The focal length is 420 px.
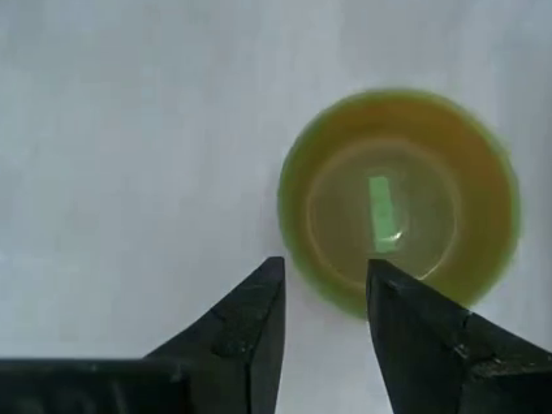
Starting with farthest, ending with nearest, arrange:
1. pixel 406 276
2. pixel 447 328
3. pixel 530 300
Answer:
1. pixel 530 300
2. pixel 406 276
3. pixel 447 328

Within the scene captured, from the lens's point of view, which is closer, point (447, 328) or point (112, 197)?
point (447, 328)

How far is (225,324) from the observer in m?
0.070

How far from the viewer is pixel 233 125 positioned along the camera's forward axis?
10.88 inches

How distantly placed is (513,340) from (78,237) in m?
0.266

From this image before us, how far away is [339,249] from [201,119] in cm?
12.3

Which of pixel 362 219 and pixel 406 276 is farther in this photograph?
pixel 362 219

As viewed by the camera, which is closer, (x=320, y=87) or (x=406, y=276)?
(x=406, y=276)

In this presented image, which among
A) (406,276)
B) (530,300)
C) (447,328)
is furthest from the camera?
(530,300)

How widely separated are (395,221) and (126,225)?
0.170 m

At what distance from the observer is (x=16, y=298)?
0.270 meters

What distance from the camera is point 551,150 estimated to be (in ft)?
0.846

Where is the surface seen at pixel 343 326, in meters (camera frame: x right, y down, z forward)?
(0.040, 0.072, 0.252)

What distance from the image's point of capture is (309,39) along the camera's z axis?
281mm

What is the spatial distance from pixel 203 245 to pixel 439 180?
15.3 cm

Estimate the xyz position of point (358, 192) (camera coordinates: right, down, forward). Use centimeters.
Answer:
(5.2, -0.9, 26.3)

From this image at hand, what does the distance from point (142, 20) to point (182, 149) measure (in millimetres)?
99

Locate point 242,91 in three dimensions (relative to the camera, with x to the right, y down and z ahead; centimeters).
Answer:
(-2.2, -7.7, 27.9)

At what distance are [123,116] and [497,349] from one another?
273mm

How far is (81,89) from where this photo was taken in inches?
11.36

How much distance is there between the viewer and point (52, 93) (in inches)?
11.40

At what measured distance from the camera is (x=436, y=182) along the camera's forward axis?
0.260m

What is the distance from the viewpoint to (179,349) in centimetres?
6.2
